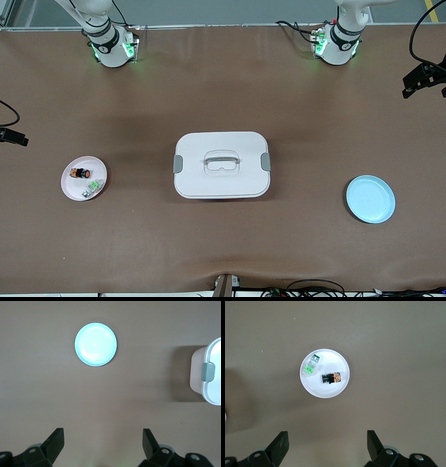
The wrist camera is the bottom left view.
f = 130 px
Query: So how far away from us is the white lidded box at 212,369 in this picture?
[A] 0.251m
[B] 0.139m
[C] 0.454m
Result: C
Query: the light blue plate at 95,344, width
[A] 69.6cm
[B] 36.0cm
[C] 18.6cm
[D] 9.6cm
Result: C
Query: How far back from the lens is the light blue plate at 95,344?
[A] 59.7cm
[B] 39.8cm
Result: A
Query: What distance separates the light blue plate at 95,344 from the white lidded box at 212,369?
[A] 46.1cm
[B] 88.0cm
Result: A
